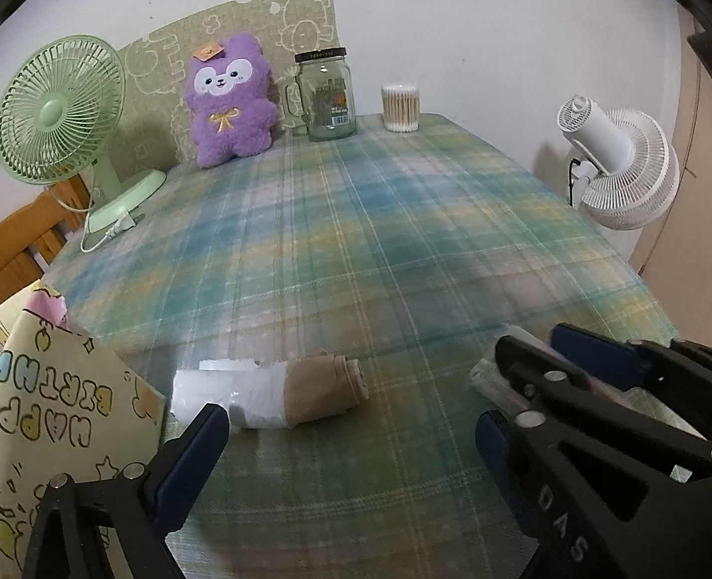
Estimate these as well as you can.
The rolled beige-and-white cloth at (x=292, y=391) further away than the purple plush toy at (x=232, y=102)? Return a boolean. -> False
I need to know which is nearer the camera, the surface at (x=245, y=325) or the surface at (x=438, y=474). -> The surface at (x=438, y=474)
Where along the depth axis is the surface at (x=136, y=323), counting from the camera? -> Roughly 186 millimetres
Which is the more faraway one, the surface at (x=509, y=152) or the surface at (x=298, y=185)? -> The surface at (x=509, y=152)
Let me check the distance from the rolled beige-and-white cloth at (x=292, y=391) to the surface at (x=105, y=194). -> Roughly 507 millimetres
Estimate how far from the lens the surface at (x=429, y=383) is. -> Roughly 135 millimetres
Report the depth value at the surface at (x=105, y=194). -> Roughly 368 millimetres
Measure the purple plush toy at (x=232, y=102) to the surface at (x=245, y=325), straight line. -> Roughly 360 millimetres
